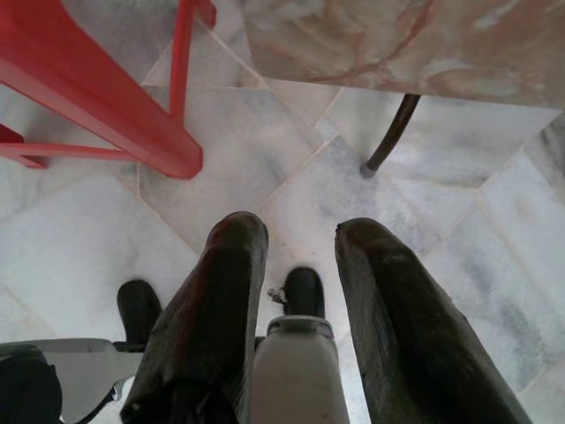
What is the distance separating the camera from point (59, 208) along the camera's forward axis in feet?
2.208

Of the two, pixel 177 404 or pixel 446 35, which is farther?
pixel 446 35

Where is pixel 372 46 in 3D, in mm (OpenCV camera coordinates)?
(84, -146, 327)

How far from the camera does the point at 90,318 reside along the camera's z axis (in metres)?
0.664

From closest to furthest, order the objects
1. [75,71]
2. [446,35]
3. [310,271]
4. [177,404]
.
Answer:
[177,404], [446,35], [75,71], [310,271]

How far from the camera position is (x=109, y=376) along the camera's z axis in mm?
441

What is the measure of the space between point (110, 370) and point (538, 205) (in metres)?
0.763

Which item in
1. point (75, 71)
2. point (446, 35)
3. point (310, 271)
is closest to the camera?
point (446, 35)

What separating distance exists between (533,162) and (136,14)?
2.654 feet

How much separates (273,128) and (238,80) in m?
0.113

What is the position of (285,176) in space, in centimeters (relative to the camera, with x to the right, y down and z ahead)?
(0.9, -5.6, 67.2)

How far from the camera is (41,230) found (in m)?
0.672

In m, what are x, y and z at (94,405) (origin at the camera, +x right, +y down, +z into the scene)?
(-0.214, 0.229, 0.408)

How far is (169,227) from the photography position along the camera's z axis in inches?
26.33

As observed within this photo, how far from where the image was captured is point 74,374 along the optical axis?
1.252 ft

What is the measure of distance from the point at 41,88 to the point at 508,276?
30.07 inches

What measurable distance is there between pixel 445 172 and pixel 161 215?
54.0 centimetres

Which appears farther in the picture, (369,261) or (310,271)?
(310,271)

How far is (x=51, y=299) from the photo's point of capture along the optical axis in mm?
667

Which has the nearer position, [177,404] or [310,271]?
[177,404]

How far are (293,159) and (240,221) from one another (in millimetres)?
596

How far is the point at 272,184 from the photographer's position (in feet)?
2.204

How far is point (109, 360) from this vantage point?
17.51 inches
